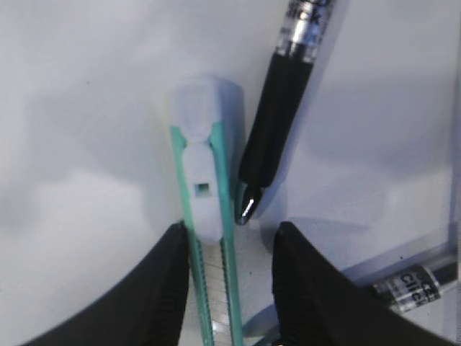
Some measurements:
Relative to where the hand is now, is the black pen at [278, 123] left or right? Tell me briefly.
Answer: Should be right.
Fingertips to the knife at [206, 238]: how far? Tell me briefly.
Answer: Distance is 1.3 cm.
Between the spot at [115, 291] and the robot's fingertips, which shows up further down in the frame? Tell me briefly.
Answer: The spot at [115, 291] is further down in the frame.
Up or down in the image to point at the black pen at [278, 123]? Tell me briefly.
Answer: Shift up.
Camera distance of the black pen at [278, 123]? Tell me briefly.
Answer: Close to 10.3 cm.
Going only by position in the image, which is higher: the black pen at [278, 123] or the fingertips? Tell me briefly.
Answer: In the image, the black pen at [278, 123] appears higher than the fingertips.
